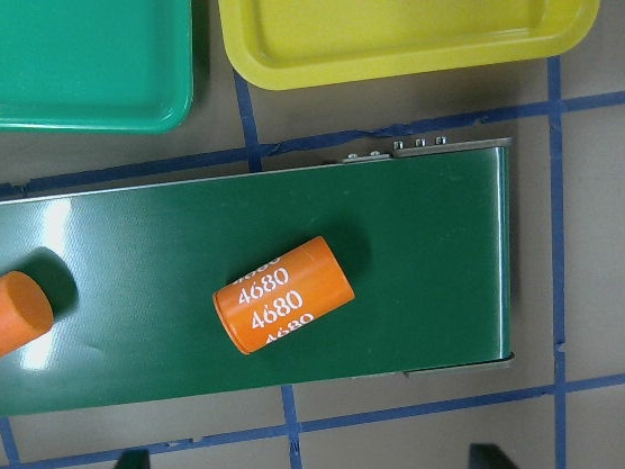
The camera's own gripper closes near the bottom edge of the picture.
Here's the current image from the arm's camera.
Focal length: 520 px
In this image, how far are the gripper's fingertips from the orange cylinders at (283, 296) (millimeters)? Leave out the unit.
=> 174
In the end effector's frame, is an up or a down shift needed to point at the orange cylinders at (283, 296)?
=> up
